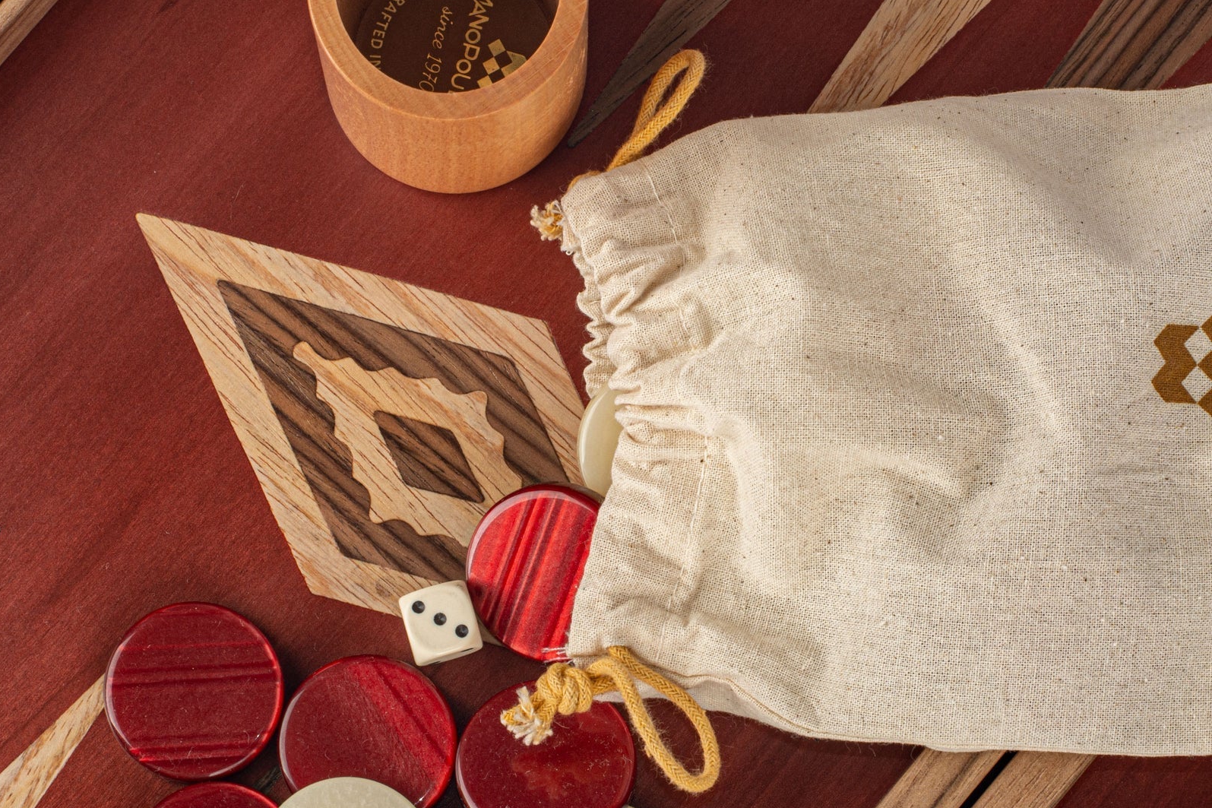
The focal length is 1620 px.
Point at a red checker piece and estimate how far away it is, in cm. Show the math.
Pixel: (194, 691)
Opposite edges: (150, 768), (238, 615)
Size in pixels = √((238 − 150)² + (768 − 615)²) = 177 px
True size ≈ 3.3 cm
Depth = focal length × true size / size in pixels = 1620 × 3.3 / 177 = 30.2 cm
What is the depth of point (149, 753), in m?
0.299
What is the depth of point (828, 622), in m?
0.282
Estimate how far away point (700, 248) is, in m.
0.297
